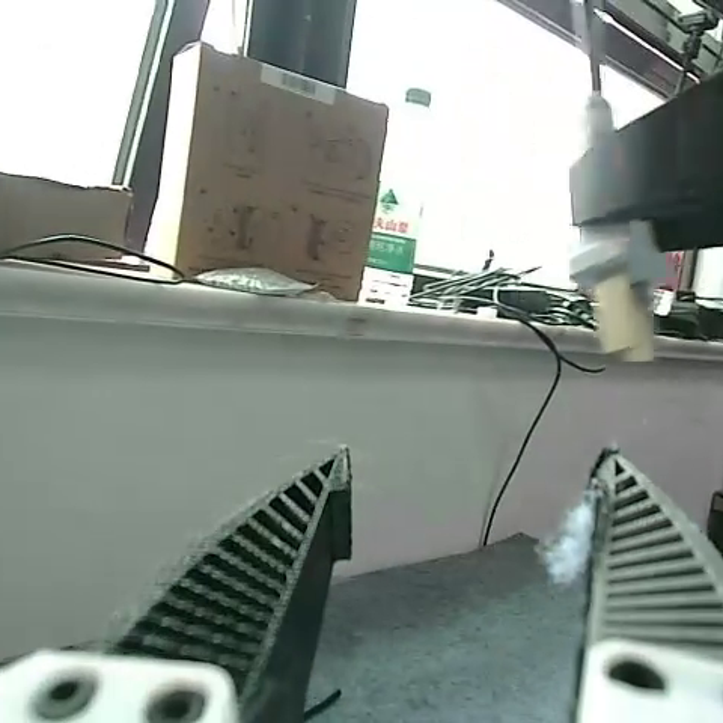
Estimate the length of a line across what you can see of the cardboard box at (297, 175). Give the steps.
Actual span ≈ 18.9 cm
Edges: (165, 152), (377, 190)
Span in pixels = sqrt((377 - 165)^2 + (190 - 152)^2) = 215 px
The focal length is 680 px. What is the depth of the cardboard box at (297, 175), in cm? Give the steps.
Distance from the camera = focal length * actual span / span in pixels = 680 * 18.9 / 215 = 59.8 cm
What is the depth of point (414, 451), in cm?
69.8
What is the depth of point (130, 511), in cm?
51.0
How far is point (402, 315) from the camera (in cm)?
62.4
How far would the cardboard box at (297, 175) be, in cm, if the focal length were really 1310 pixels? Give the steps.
Distance from the camera = focal length * actual span / span in pixels = 1310 * 18.9 / 215 = 115.2 cm
